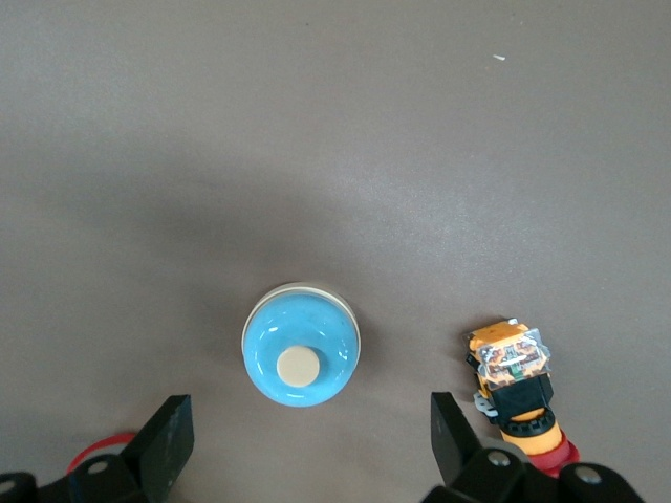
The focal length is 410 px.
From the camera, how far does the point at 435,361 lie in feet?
0.749

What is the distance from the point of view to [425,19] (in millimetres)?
211

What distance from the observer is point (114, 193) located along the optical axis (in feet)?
0.717

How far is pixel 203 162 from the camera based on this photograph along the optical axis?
0.217m

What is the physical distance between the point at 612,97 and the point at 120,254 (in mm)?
280

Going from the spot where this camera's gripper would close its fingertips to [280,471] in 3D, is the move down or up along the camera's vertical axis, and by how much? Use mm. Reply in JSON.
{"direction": "down", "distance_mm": 67}

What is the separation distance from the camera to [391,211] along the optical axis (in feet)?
0.723

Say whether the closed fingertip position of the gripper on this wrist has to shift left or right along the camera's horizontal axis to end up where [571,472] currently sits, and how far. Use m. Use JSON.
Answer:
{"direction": "right", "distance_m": 0.067}

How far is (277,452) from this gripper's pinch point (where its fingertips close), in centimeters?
9.2

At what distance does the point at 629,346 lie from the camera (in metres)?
0.228

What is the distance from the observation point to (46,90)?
0.700ft

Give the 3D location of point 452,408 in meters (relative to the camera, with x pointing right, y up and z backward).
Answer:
(0.038, -0.051, -0.133)

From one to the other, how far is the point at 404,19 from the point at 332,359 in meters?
0.179

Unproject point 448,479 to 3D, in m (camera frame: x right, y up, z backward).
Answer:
(0.033, -0.068, -0.120)

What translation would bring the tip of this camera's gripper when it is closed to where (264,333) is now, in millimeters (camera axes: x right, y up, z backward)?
(-24, 21, -30)

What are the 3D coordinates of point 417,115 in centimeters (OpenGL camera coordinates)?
(4.3, 7.3, -21.6)

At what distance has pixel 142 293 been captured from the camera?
22.4cm

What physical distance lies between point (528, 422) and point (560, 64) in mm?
188

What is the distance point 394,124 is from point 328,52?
5.1 cm

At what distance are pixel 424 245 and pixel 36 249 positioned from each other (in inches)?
8.39

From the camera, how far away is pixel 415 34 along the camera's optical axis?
0.696ft

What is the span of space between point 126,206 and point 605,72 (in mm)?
267
